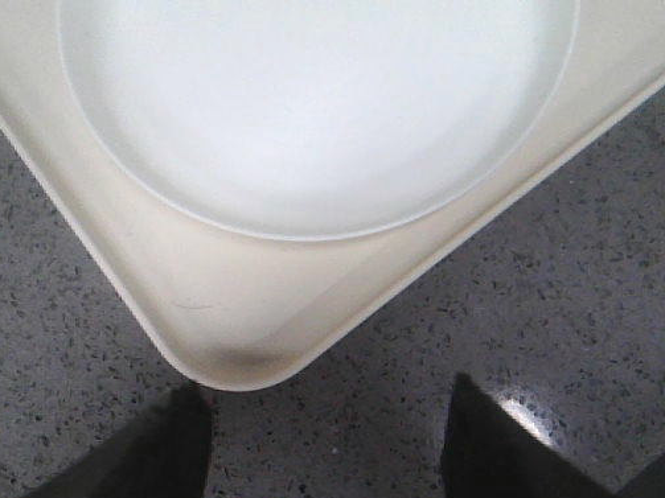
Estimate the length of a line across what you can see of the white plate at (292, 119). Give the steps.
Real size ≈ 16.0 cm
Edges: (87, 120), (534, 120)
Apparent size = 534 - 87 = 447 px
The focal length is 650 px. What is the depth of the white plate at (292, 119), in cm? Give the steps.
Depth = focal length * real size / apparent size = 650 * 16.0 / 447 = 23.3 cm
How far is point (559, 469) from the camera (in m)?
0.088
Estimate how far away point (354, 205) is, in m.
0.233
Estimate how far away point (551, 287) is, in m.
0.224
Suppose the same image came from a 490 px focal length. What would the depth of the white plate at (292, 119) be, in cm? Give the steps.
Depth = focal length * real size / apparent size = 490 * 16.0 / 447 = 17.5 cm
